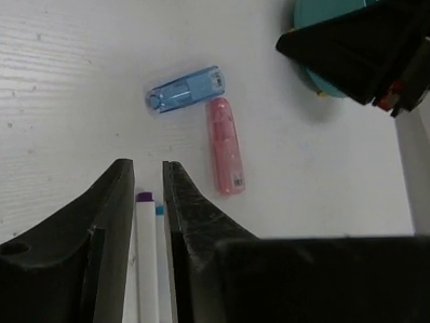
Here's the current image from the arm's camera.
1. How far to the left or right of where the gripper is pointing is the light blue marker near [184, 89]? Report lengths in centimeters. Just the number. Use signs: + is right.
+2.3
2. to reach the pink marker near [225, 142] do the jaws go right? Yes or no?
Yes
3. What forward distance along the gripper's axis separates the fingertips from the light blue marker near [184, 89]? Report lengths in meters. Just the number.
0.152
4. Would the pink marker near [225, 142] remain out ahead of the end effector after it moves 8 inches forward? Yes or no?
No
